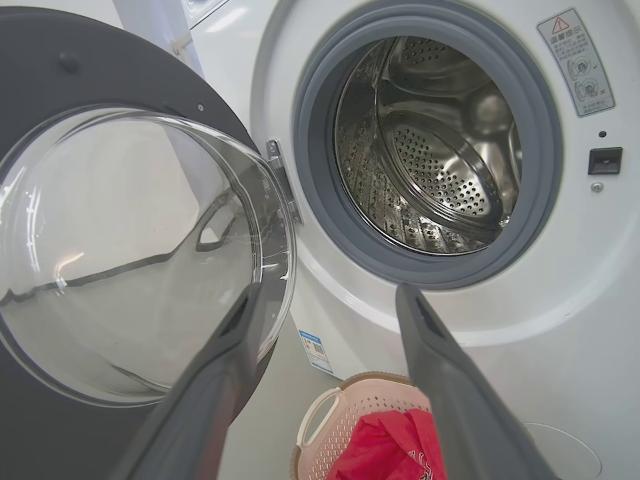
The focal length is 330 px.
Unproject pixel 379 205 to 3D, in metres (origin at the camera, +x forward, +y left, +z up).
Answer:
(0.566, -0.106, 0.060)

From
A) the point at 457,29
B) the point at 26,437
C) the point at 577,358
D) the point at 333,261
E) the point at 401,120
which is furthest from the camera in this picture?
the point at 401,120

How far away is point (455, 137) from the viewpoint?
58.2cm

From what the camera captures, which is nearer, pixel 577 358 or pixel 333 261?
pixel 577 358

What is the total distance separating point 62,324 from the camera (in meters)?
0.24

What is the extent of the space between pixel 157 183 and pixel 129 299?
10.9cm

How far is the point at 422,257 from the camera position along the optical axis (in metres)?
0.46

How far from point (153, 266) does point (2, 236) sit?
0.11 meters

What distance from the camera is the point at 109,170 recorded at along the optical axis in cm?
27.0

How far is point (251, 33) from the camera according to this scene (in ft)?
1.24

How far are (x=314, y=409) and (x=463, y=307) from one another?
0.25m

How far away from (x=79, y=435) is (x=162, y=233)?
0.563 feet

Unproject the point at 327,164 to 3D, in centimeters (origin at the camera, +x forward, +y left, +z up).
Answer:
(47.7, -1.3, 11.0)

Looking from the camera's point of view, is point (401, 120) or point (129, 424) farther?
point (401, 120)

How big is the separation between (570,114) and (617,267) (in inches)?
5.11

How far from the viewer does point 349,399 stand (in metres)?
0.50

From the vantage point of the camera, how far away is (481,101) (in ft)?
1.74

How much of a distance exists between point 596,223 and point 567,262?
0.05 metres

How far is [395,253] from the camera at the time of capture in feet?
1.57

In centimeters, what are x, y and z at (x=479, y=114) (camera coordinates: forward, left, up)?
(54.1, -27.0, 21.1)

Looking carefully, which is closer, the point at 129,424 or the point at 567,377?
the point at 129,424

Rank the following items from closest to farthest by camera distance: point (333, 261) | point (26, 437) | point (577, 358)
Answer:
1. point (26, 437)
2. point (577, 358)
3. point (333, 261)

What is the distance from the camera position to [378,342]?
20.01 inches
